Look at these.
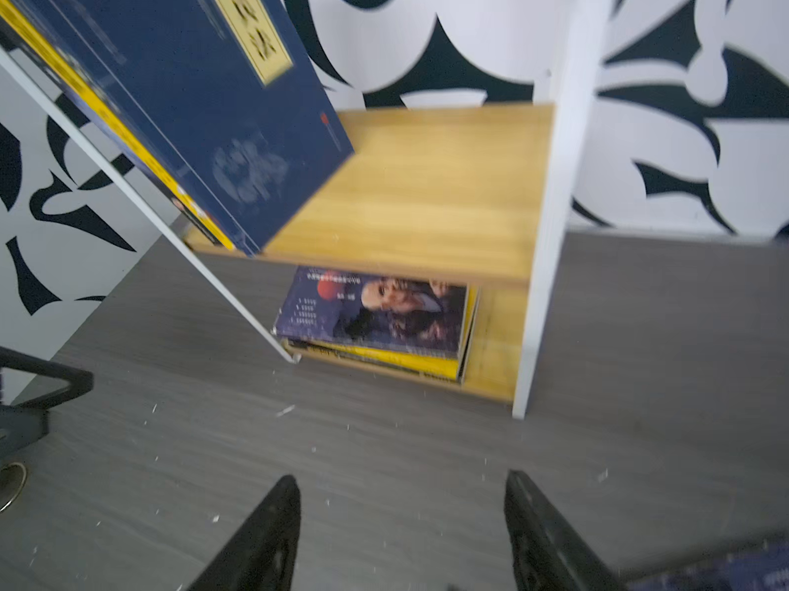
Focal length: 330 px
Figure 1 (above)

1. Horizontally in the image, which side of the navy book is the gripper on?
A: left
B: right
B
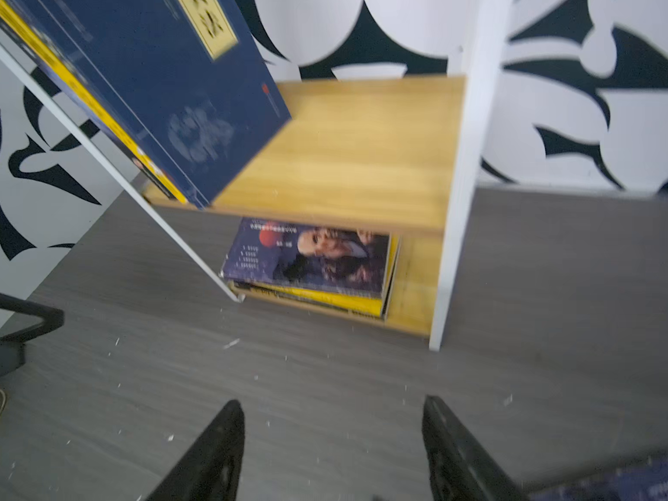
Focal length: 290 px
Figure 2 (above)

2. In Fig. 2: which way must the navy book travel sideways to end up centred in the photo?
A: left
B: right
B
